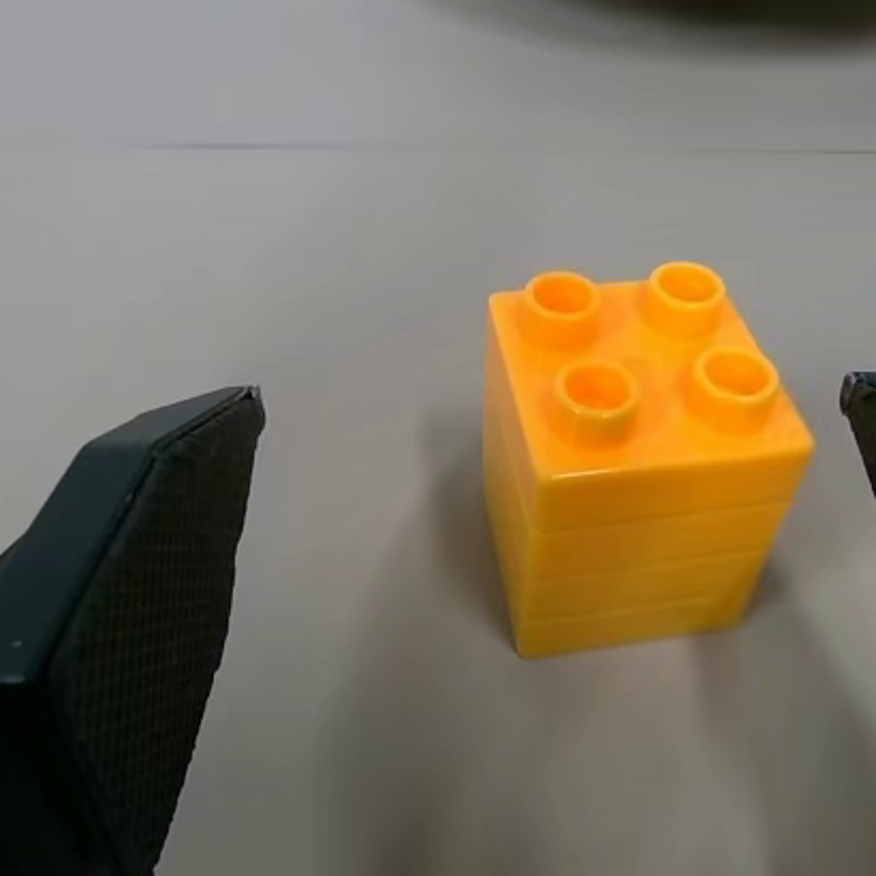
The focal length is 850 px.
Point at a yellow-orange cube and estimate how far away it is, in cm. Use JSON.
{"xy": [642, 458], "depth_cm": 9.2}
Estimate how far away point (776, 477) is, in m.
0.096
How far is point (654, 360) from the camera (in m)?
0.103
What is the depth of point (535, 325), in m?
0.104
